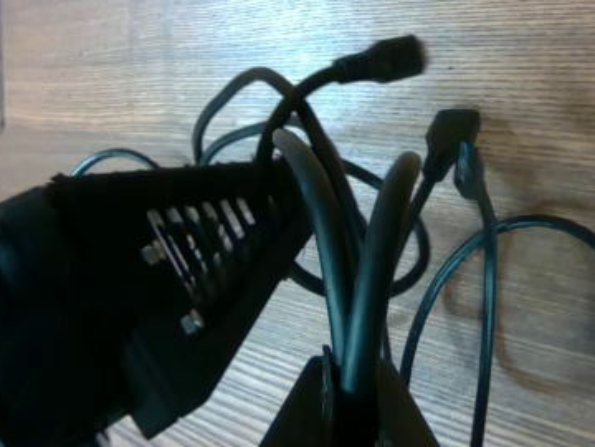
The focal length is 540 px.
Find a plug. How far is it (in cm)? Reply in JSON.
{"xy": [389, 62], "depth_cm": 27.8}
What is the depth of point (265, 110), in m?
0.322
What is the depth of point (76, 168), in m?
0.422
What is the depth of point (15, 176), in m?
0.472
